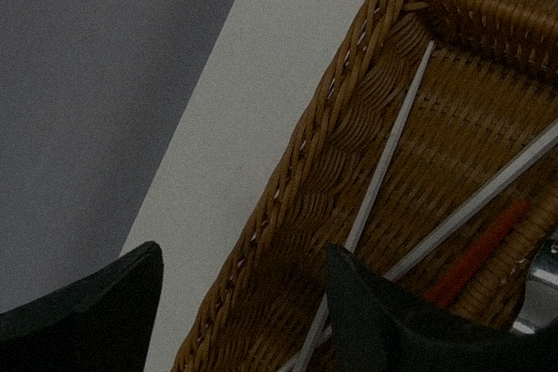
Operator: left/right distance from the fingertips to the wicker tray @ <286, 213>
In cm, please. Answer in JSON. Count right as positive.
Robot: {"right_cm": 2.0}
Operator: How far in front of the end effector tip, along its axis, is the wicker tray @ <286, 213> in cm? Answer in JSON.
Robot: {"estimate_cm": 4.7}
